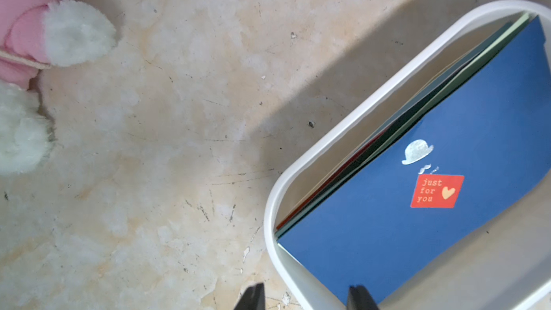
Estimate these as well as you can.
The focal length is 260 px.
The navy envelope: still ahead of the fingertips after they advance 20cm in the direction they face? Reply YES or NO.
NO
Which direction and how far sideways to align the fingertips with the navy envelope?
right 11.7cm
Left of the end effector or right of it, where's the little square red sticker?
right
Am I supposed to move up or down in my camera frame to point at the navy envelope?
up
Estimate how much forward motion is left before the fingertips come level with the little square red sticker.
about 10.4cm
